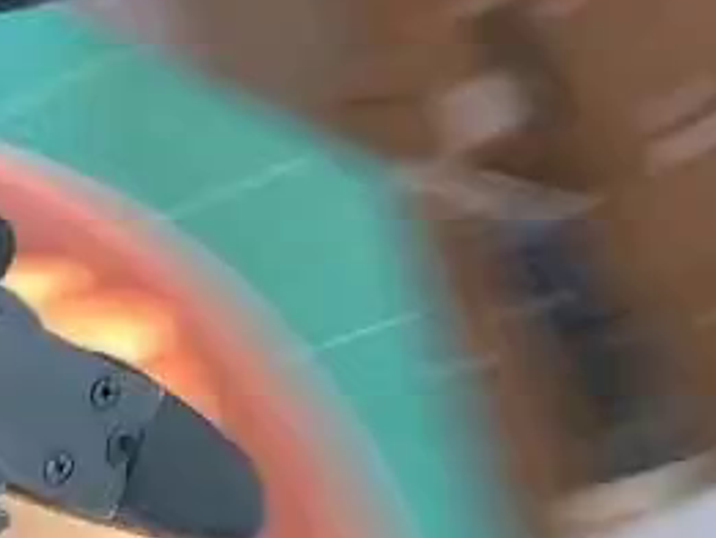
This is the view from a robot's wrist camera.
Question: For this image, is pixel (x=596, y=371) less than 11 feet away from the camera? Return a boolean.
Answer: true

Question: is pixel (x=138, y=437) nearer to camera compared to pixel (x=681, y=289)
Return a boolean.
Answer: true

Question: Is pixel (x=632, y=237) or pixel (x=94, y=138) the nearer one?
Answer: pixel (x=94, y=138)

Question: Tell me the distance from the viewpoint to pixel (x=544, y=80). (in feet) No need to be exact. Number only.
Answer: 6

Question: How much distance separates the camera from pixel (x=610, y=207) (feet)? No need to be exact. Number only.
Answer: 6

